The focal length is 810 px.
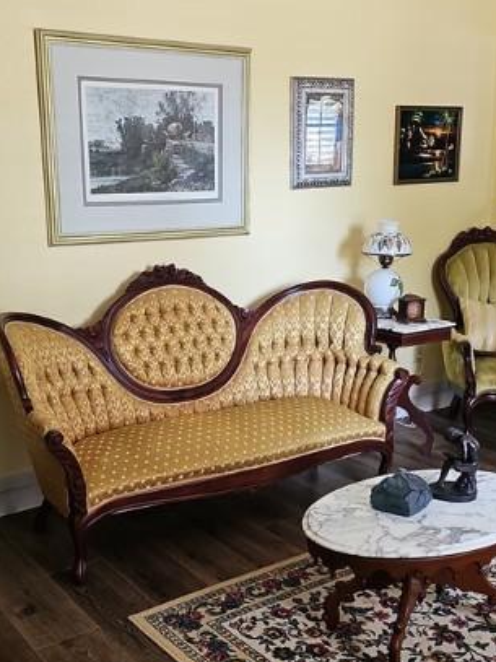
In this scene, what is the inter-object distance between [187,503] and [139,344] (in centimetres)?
84

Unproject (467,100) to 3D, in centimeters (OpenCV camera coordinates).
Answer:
(145, -152, 555)

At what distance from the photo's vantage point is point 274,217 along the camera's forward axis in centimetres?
469

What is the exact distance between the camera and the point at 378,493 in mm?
2846

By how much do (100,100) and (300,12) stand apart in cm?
136

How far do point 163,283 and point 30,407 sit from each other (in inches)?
40.6

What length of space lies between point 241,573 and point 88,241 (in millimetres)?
1762

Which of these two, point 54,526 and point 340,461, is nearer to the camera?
point 54,526

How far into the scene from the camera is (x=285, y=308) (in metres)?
4.47

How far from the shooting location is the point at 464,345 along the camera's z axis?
492 cm

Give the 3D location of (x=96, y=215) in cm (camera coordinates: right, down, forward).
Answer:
(-75, -57, 399)

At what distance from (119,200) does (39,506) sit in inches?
61.9

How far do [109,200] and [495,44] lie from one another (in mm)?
3093

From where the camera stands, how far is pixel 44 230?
12.6 feet

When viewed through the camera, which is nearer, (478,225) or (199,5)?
(199,5)

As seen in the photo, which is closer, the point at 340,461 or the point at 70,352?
the point at 70,352

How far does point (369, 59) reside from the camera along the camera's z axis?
16.3 feet

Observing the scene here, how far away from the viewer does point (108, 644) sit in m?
2.77

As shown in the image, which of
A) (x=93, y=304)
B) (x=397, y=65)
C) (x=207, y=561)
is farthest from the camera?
(x=397, y=65)

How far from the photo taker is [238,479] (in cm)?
357

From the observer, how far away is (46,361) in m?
3.64

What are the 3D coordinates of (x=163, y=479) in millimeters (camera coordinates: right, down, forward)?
(-354, 618, 3336)

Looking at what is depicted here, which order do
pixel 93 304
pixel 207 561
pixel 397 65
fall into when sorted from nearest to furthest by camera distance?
pixel 207 561 < pixel 93 304 < pixel 397 65
